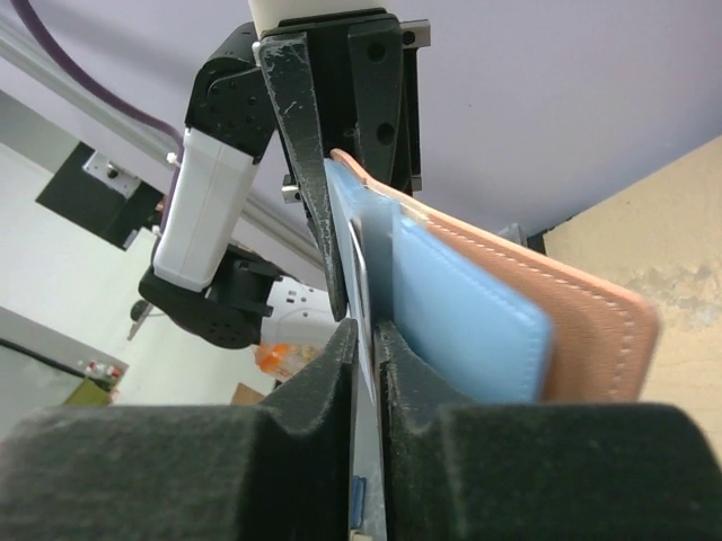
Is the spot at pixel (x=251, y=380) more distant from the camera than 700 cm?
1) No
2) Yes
1) No
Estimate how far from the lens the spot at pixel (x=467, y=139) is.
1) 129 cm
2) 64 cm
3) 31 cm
2) 64 cm
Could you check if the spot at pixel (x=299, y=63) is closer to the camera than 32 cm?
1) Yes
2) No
1) Yes
